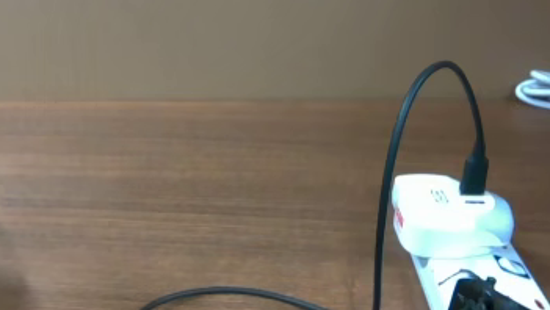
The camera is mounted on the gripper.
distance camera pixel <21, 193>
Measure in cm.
Approximately 44.5 centimetres.
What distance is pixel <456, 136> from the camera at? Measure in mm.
It's 567 millimetres away.
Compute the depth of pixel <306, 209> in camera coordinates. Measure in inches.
It's roughly 17.4 inches from the lens.
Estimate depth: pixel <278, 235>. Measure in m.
Maybe 0.410 metres.
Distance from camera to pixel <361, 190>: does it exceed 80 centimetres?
No
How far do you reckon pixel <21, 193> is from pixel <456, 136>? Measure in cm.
Approximately 44.3 centimetres.
